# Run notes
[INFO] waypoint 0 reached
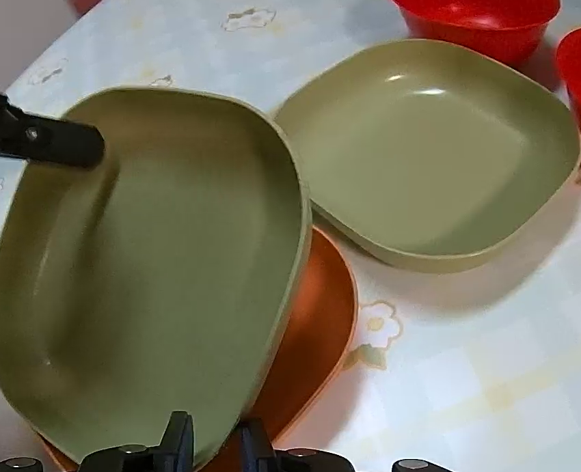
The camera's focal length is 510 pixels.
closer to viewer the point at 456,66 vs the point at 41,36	the point at 456,66
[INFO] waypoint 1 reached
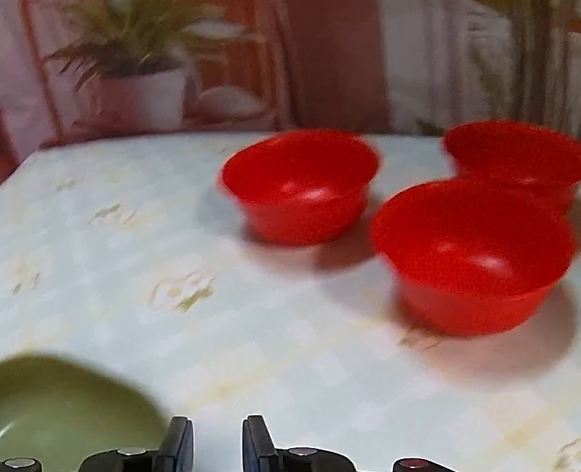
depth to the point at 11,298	38 cm
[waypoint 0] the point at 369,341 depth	22 cm
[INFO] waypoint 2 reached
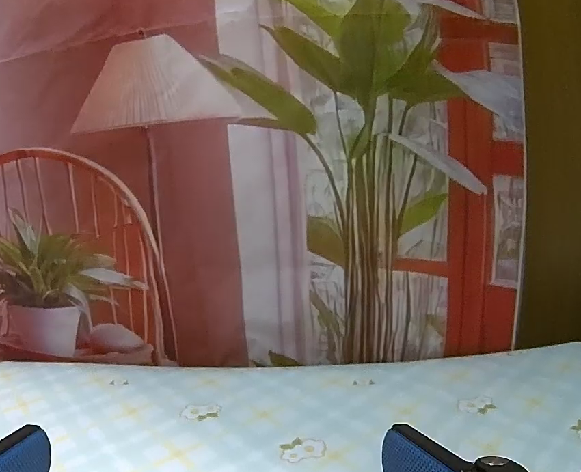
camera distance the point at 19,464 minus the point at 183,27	-53 cm
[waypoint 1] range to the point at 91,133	76 cm
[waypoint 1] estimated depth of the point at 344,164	40 cm
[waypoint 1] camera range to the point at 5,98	77 cm
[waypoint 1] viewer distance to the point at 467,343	28 cm
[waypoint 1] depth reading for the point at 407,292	27 cm
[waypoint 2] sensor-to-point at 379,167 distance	65 cm
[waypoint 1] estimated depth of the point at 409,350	28 cm
